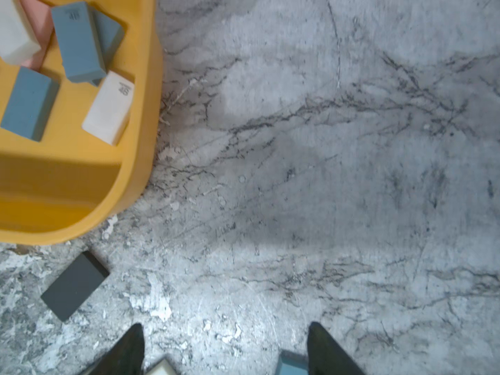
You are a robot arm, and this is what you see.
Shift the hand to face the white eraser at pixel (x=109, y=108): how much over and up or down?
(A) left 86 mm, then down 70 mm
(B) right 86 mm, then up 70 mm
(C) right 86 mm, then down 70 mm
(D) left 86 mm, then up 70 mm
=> D
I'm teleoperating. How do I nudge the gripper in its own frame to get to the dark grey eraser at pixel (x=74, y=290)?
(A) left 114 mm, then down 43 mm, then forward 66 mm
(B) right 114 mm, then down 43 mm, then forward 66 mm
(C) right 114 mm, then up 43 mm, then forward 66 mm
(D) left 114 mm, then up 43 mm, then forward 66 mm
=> A
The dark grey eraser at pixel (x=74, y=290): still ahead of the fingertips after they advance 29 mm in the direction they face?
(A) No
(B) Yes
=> B
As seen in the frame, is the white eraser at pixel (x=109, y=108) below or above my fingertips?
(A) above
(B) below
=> A
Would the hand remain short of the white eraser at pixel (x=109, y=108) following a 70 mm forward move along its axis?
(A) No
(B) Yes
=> B
